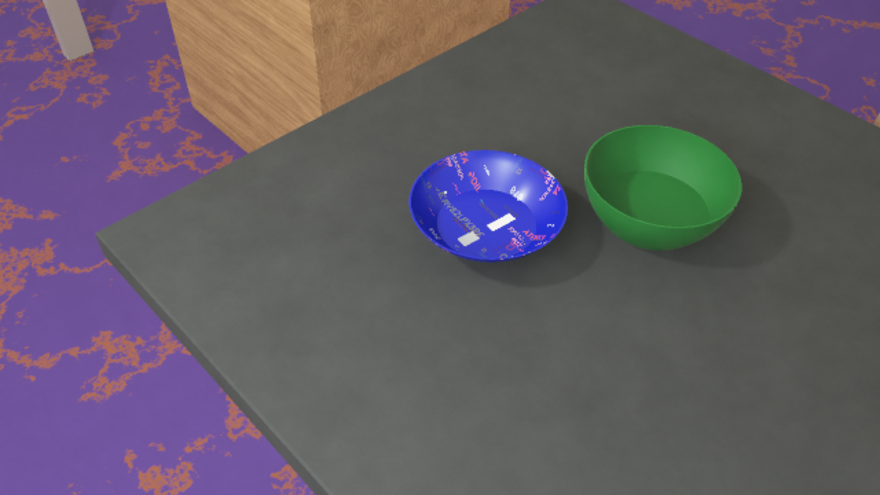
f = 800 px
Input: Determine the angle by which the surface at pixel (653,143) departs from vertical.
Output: 18°
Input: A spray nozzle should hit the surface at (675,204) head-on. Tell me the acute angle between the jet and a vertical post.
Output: 0°
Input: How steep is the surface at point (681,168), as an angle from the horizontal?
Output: 60°
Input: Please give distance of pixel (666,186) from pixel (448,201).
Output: 7.1 in
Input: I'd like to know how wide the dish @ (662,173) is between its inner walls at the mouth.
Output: 4.6 in
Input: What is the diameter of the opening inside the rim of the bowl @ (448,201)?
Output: 4.7 in
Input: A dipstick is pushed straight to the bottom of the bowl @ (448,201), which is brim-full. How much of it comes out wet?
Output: 0.9 in
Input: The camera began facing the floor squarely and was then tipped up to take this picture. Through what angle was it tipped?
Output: 43°
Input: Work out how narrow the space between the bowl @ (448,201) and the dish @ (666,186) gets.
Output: 0.7 in
